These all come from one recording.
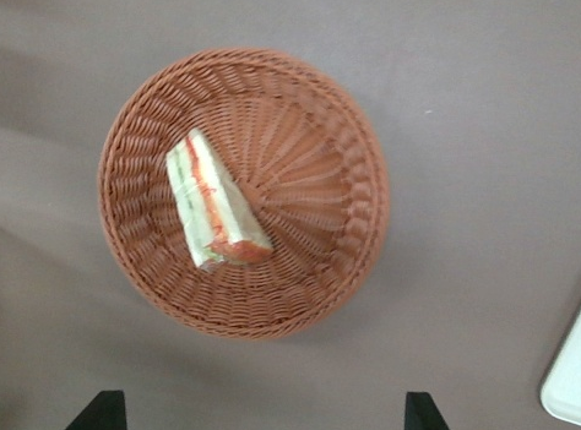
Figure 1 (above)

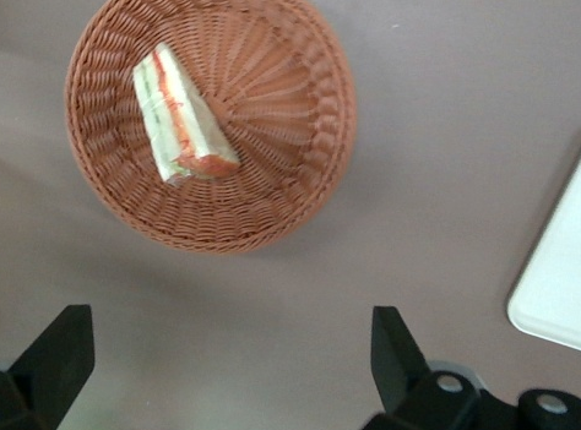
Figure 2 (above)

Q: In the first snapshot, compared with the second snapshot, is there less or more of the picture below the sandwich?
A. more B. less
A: B.
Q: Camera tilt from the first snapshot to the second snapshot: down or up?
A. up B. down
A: B.
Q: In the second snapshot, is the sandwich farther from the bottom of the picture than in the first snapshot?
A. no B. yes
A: B.
